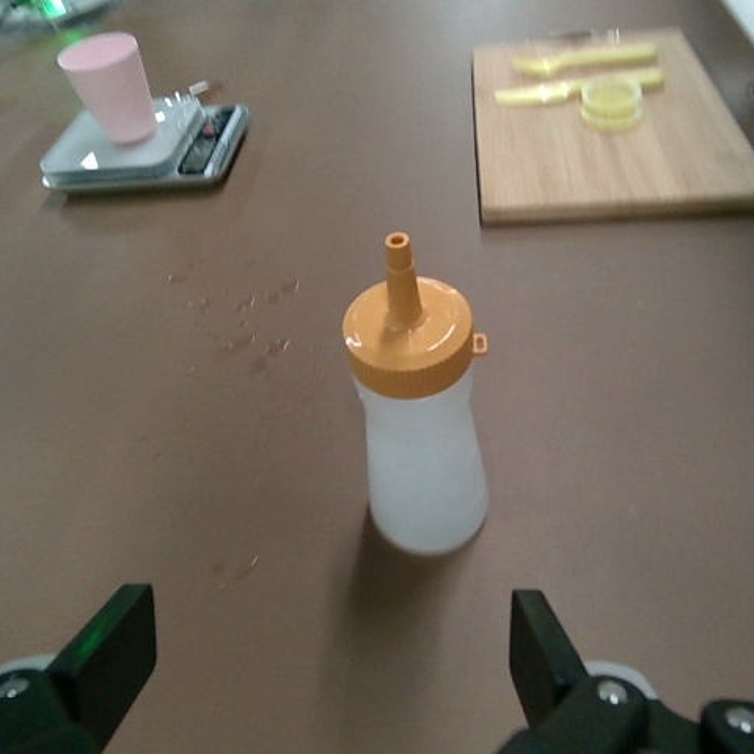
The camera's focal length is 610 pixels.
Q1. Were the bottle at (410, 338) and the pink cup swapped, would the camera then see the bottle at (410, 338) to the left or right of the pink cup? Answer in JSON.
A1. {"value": "left"}

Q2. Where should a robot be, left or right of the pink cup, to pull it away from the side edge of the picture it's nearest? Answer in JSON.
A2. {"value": "right"}

